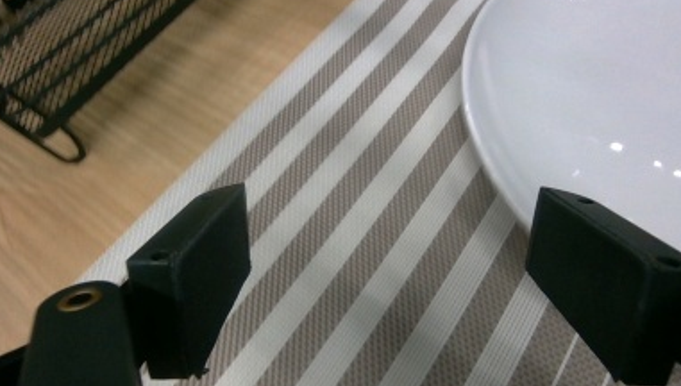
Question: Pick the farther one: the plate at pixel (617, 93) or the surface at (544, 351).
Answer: the plate at pixel (617, 93)

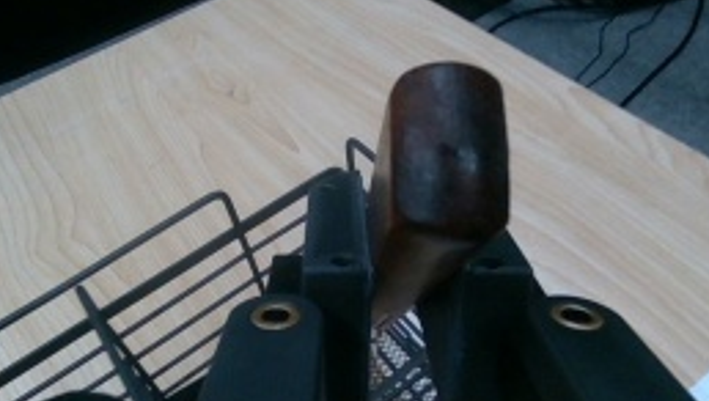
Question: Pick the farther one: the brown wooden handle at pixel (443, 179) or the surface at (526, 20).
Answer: the surface at (526, 20)

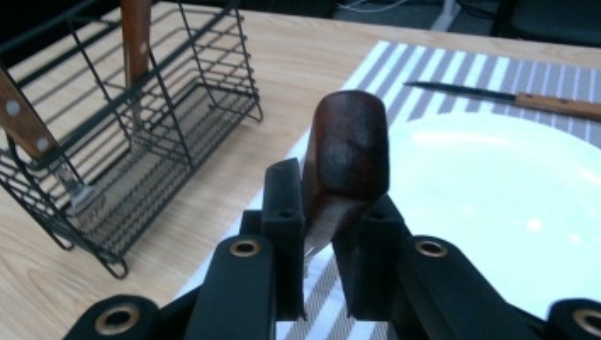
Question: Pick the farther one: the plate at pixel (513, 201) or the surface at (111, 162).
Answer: the surface at (111, 162)

